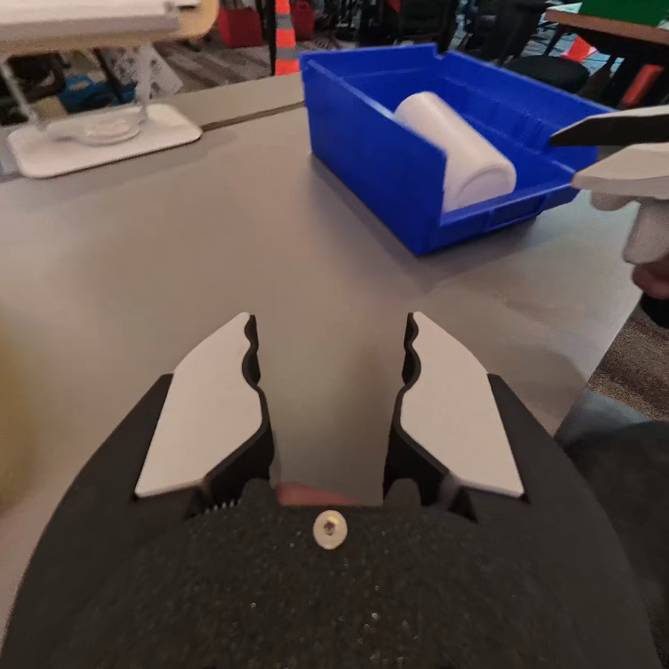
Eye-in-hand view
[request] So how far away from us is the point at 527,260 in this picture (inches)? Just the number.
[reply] 11.5
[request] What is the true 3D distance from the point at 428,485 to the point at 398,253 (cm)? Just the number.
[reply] 26.0
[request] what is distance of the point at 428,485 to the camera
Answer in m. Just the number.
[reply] 0.067
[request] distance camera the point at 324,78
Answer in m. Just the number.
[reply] 0.305
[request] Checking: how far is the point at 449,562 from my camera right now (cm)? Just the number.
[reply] 4.5
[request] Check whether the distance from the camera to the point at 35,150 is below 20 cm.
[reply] no
